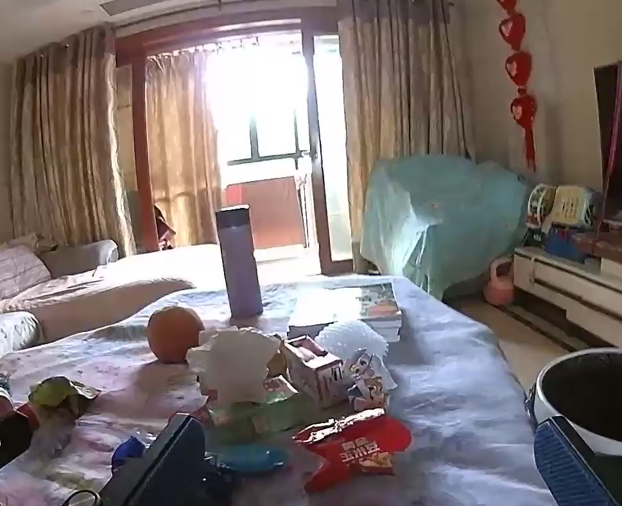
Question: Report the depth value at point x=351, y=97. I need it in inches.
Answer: 92.2

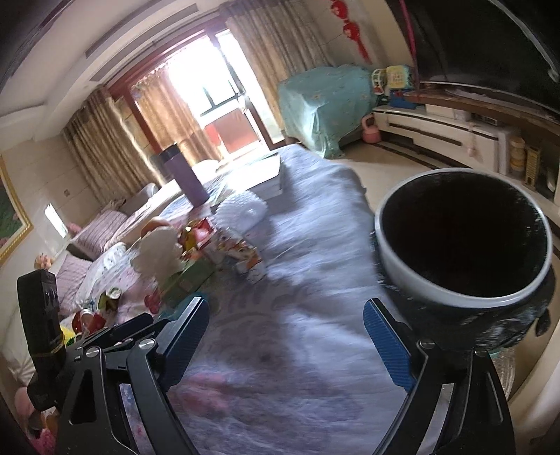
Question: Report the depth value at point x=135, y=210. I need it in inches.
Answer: 72.8

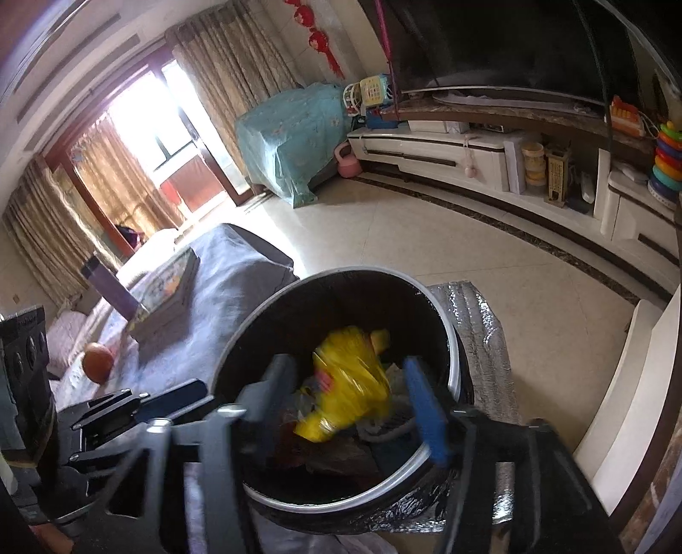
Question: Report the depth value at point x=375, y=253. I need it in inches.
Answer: 40.6

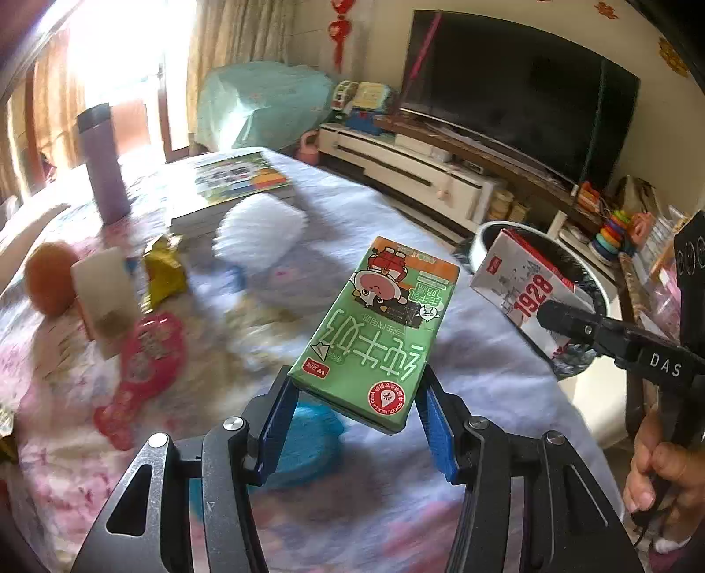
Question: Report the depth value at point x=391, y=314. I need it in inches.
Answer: 4.2

